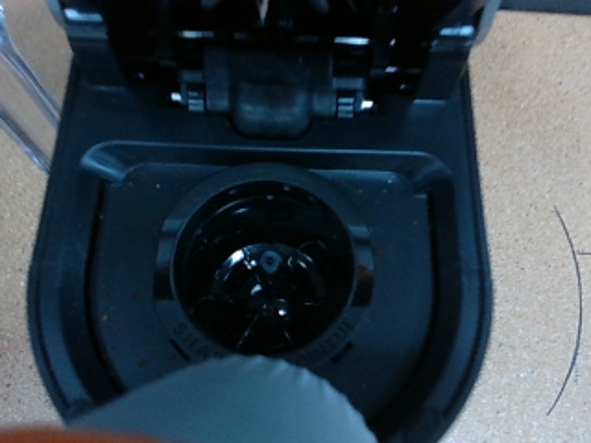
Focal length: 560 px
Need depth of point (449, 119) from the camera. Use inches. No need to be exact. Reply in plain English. The camera is separated from point (449, 119) by 7 inches.
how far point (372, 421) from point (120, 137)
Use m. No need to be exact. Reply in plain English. Point (372, 421) and point (120, 137) sit about 0.10 metres from each other.
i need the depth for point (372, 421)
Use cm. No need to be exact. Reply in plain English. Point (372, 421) is at a depth of 14 centimetres.
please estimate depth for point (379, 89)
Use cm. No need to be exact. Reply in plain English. Relative to the camera, point (379, 89) sits at a depth of 17 centimetres.
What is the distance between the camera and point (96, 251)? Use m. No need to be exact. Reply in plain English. In this image, the depth of point (96, 251) is roughly 0.16 metres.
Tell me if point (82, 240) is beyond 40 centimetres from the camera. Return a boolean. False
